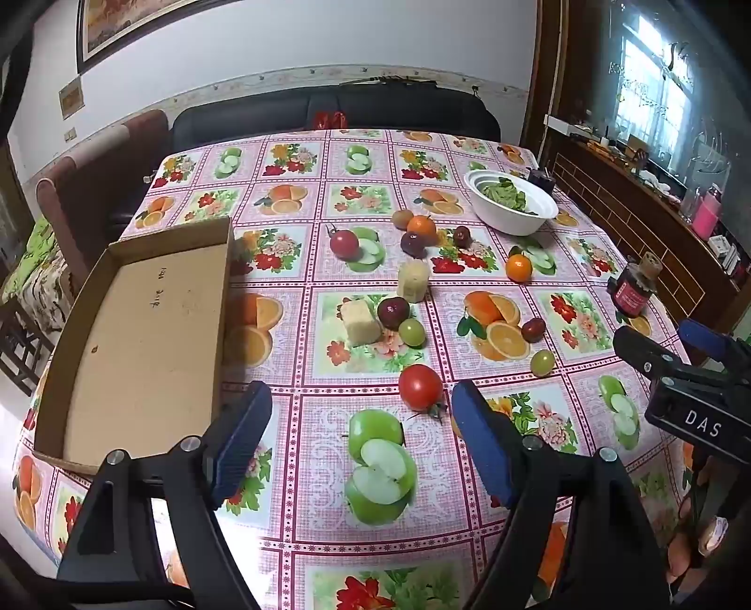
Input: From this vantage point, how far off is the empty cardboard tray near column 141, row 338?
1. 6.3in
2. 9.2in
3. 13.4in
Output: 2
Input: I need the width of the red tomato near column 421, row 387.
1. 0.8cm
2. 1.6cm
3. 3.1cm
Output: 3
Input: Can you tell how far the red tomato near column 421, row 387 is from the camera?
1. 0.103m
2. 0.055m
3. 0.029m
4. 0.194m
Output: 4
